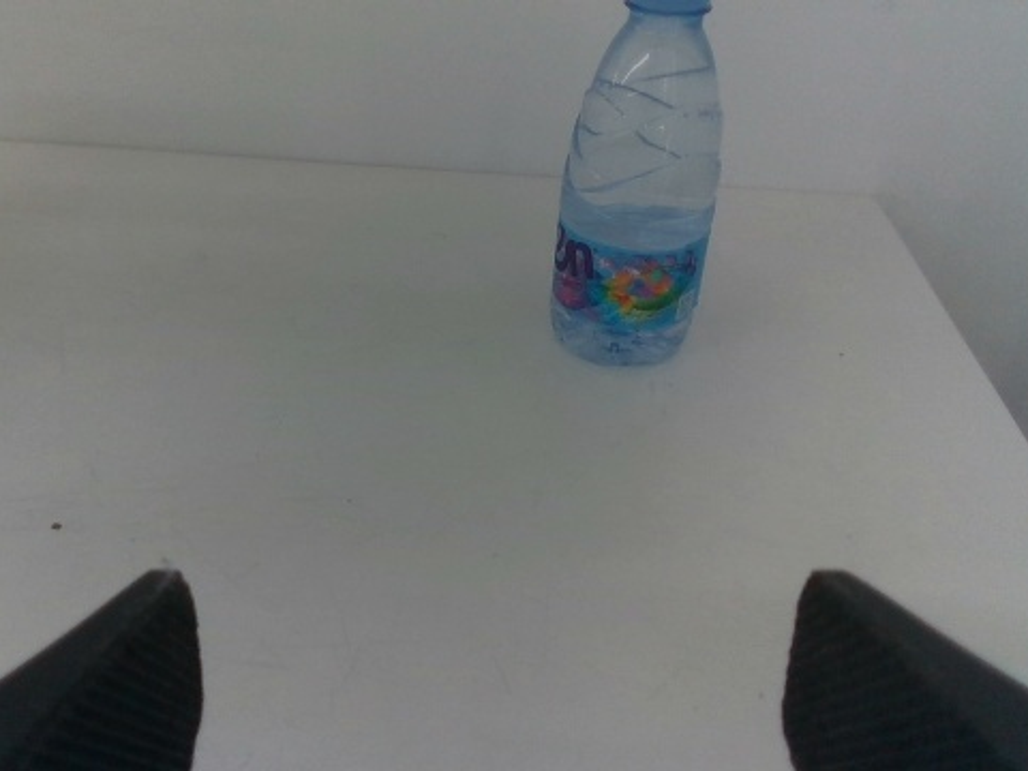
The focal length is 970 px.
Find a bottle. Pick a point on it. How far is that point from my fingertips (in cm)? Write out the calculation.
Where the fingertips would meet: at (497, 641), depth ≈ 11.9 cm
Bottle: at (641, 178), depth ≈ 38.9 cm
Ahead = object depth - fingertip depth = 38.9 - 11.9 = 27.0 cm
Right of the fingertips ≈ 7.3 cm
Down from the fingertips ≈ -11.3 cm
Total distance = √(ahead² + right² + down²) = √(27.0² + 7.3² + (-11.3)²) = 30.2 cm
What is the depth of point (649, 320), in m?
0.422
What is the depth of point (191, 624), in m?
0.115
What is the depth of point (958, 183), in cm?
60.3
